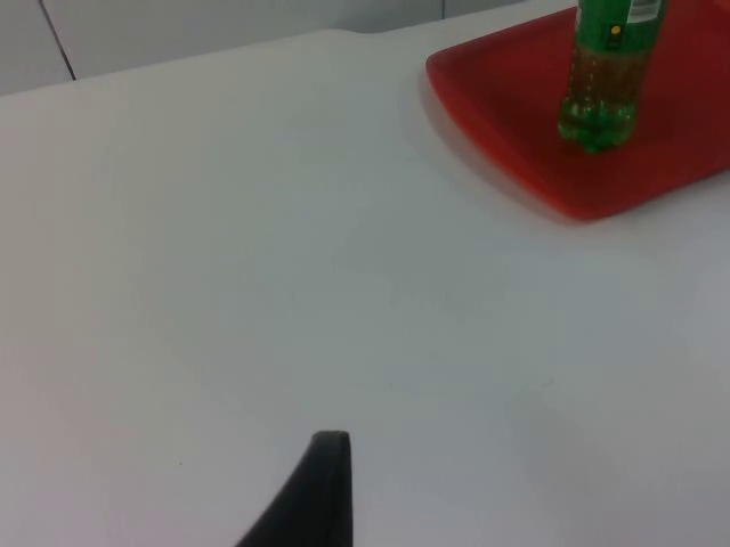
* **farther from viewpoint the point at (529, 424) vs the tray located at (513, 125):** The tray located at (513, 125).
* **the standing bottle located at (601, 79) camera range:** 53.3 cm.
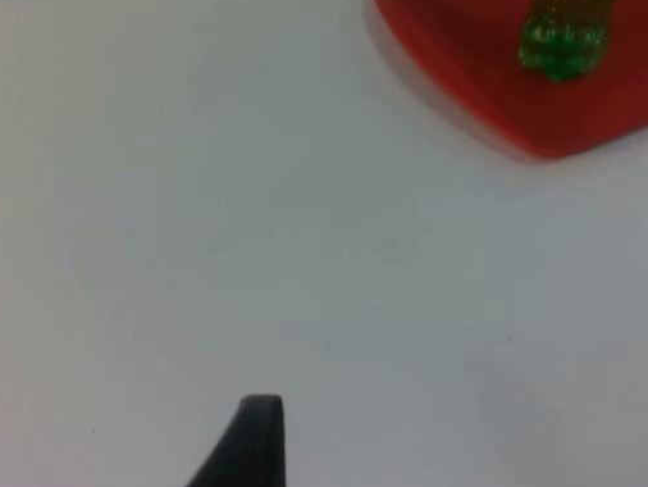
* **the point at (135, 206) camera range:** 52.8 cm.
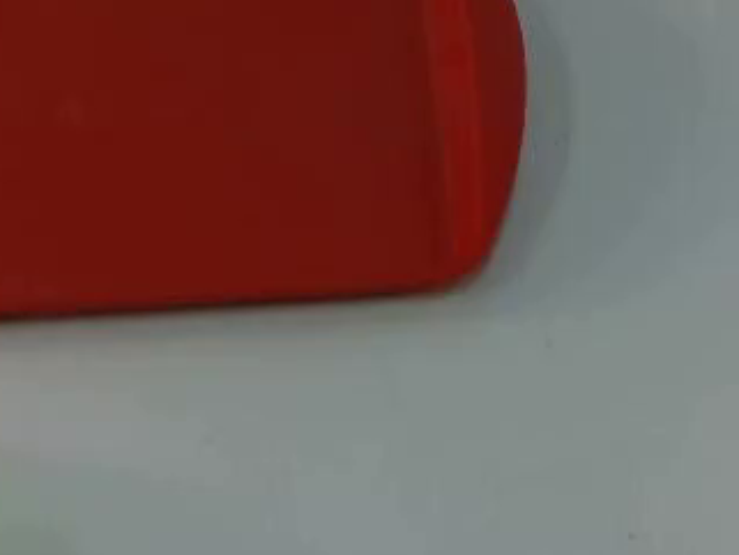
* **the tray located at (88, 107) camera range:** 61.2 cm.
